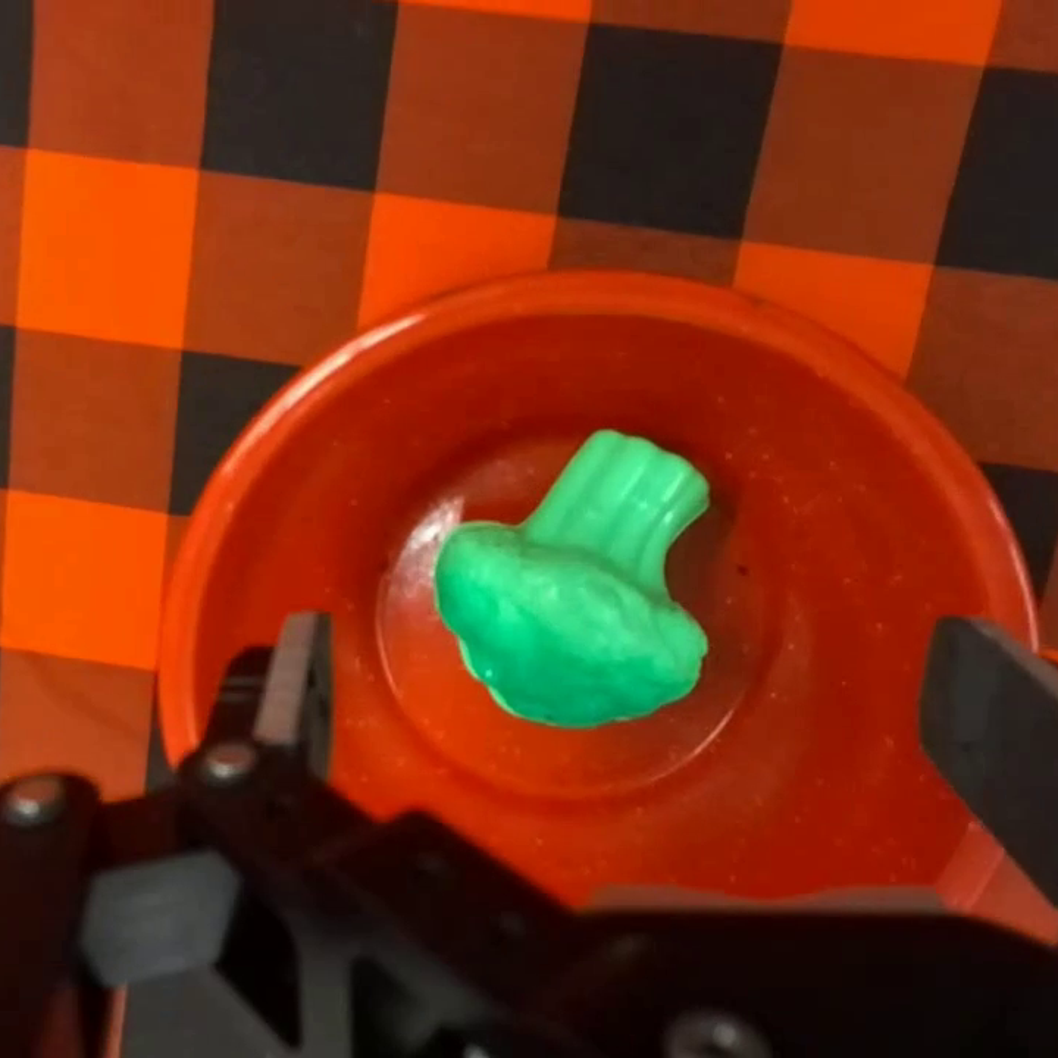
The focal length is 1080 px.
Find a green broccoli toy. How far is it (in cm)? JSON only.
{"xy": [566, 619], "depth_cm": 20.3}
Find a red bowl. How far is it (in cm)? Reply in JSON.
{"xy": [761, 795], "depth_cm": 24.3}
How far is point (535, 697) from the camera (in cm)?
21.4
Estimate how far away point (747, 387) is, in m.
0.205
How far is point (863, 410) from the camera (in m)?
0.186
